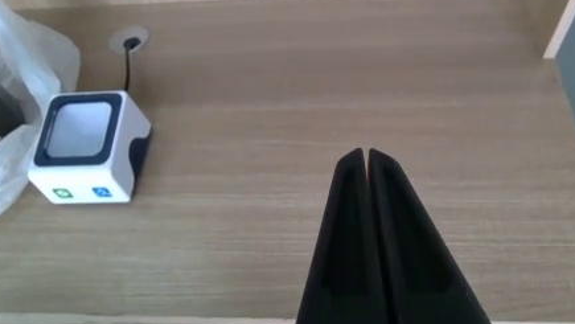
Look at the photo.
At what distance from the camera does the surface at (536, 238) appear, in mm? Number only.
417
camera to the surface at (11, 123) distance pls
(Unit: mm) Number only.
584
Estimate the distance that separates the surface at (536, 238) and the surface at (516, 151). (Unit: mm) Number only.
107
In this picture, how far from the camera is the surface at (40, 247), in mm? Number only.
474
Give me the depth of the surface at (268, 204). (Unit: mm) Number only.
470
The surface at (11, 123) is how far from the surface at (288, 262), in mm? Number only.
411
